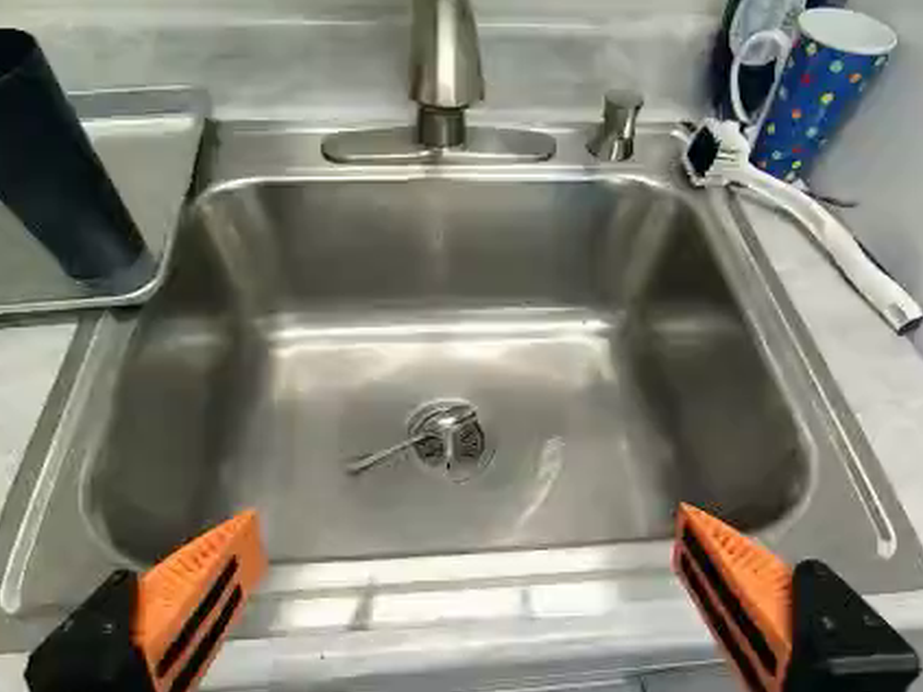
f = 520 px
Q: Shove the faucet away from the dotted mug: does it go left or right in this picture?
A: Left
Q: If the wrist camera were rolled a full turn about its viewing axis before the shot, which side of the faucet would the dotted mug appear on, right or left?
A: Right
